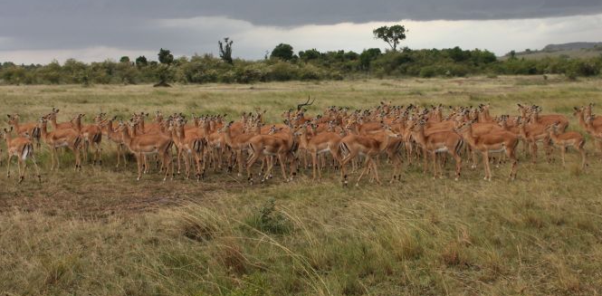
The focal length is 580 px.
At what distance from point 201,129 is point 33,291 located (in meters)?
8.98

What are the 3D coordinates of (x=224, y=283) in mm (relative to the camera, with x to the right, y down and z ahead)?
(-901, 1616, 7071)

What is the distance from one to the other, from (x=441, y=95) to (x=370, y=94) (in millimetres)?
4748

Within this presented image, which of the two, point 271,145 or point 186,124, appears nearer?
point 271,145

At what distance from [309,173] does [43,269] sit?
829cm

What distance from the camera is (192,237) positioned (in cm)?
910

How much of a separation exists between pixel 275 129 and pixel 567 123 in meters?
8.75

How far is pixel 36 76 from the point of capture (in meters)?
62.2

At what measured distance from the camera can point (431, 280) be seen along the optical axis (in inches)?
271

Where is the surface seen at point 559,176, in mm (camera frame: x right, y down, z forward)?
(5835, 636, 12883)

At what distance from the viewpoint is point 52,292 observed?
7.11m

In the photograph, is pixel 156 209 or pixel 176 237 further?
pixel 156 209

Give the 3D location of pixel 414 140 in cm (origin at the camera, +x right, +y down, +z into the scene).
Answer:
(304, -19, 1554)

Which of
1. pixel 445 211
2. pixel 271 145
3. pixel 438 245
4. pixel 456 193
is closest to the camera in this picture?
pixel 438 245

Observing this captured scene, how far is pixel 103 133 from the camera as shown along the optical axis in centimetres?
1715

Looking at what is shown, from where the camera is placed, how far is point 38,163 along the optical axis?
1567 cm

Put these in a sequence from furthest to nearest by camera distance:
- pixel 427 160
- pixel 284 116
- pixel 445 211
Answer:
pixel 284 116, pixel 427 160, pixel 445 211

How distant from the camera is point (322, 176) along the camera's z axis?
14407 millimetres

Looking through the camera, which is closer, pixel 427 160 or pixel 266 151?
pixel 266 151

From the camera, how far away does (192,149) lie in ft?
47.2

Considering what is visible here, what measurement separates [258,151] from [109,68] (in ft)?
196

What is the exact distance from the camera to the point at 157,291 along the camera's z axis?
704 centimetres

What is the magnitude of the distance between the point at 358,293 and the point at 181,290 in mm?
2064
